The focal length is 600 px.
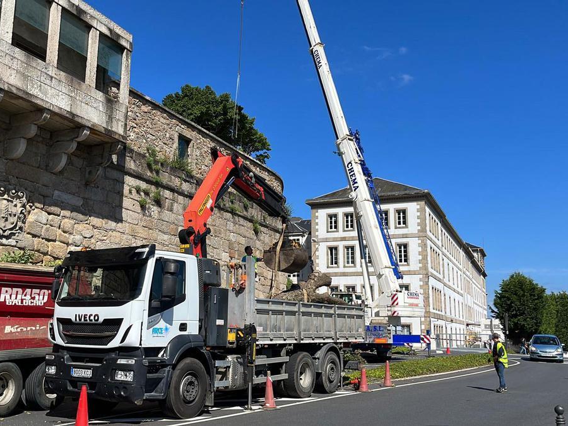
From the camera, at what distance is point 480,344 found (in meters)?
57.0

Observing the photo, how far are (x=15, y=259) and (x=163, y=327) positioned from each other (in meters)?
5.02

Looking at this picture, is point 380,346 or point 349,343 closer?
point 349,343

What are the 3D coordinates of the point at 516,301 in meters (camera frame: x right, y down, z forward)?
(24.95, 9.50, 65.45)

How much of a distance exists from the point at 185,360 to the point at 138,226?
309 inches

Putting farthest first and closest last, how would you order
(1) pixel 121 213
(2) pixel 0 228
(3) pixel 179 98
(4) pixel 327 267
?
1. (4) pixel 327 267
2. (3) pixel 179 98
3. (1) pixel 121 213
4. (2) pixel 0 228

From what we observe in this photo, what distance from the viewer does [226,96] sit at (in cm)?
4168

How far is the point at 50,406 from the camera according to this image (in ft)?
33.1

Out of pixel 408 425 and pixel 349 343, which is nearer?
pixel 408 425

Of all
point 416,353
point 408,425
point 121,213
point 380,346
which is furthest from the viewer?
point 416,353

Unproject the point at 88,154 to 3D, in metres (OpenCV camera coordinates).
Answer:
(-5.05, -1.50, 15.09)

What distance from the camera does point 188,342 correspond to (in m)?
9.66

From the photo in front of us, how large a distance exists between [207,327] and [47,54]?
7.26 metres

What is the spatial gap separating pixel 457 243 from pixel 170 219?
2632 inches

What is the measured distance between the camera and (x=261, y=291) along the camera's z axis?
891 inches

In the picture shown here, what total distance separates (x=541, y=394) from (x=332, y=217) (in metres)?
42.7

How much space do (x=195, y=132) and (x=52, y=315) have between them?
10.3m

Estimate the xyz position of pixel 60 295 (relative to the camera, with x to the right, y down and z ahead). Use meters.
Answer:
(-3.69, 1.37, 9.65)

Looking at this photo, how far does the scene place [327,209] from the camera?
57.3 meters

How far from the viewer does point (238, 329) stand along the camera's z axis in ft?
36.1

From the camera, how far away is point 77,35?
1408cm

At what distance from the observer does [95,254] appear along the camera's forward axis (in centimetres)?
954

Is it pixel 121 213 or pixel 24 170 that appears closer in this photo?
pixel 24 170
